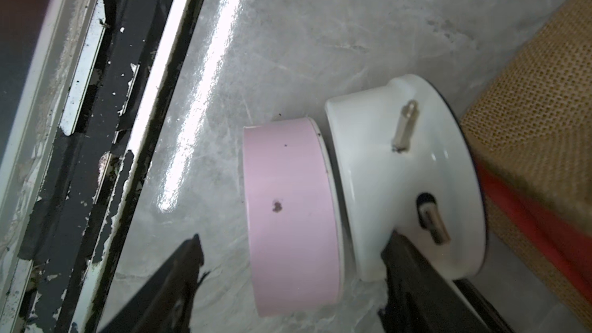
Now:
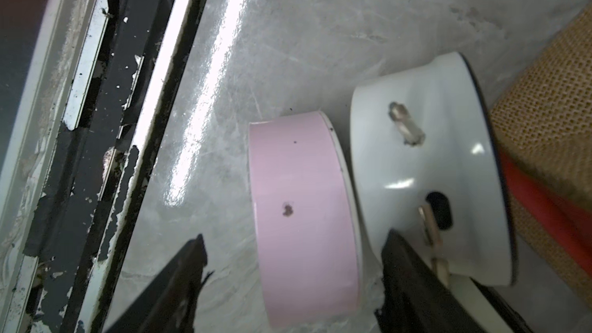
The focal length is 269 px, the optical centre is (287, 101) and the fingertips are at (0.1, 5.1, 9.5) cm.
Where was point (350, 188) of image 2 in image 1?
[334, 188]
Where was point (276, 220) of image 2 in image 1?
[266, 216]
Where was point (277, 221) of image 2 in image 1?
[267, 216]
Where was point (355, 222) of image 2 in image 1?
[337, 219]
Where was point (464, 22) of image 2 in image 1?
[440, 34]
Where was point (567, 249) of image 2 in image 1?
[535, 243]
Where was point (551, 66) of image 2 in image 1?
[517, 75]
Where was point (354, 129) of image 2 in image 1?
[337, 134]
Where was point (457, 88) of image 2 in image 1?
[430, 103]
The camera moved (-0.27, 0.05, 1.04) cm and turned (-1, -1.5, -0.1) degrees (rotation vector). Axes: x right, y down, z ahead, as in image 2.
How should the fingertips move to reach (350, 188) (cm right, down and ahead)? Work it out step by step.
Same point in image 1: (334, 188)
Lens distortion: small
Without the rotation = (334, 188) rotated by (1, 1.5, 0.1) degrees = (341, 183)
Shift in x = 341 - 350 = -9 px, too small to triangulate
Depth by eye: about 9.6 cm
Right of the camera: about 2.2 cm
Down from the camera: about 2.9 cm
Offset = (right, down, depth) - fingertips = (2.2, 2.9, 9.6) - (0.1, 5.1, 9.5) = (2.1, -2.2, 0.1) cm
Is that point where the fingertips would close? no
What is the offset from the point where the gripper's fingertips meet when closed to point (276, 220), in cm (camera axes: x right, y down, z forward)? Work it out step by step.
Same point in image 1: (266, 216)
Lens distortion: small, but non-square pixels can throw off triangulation
Depth by eye: about 9.1 cm
Right of the camera: about -0.4 cm
Down from the camera: about 3.8 cm
Offset = (right, down, depth) - fingertips = (-0.4, 3.8, 9.1) - (0.1, 5.1, 9.5) = (-0.5, -1.3, -0.4) cm
Is that point where the fingertips would close? maybe
